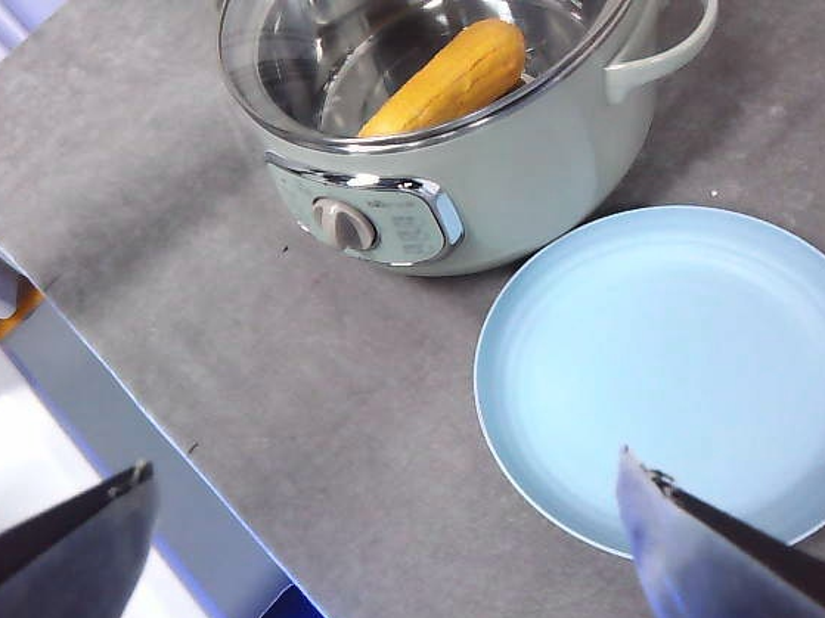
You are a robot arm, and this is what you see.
[request] In the camera image, if the gripper moves a little to the left, is it moving toward or away from the corn?
[reply] away from
[request] If this photo were mirrored horizontally, which would appear on the left, the lid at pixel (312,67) or the corn?
[reply] the corn
[request] Nudging the light-blue plate at pixel (675,332) so it sits nearer the image's vertical centre line means moving it which way, right or left?
[reply] left
[request] In a left-right flipped copy of this image, is the lid to the right or left of the gripper?
[reply] right
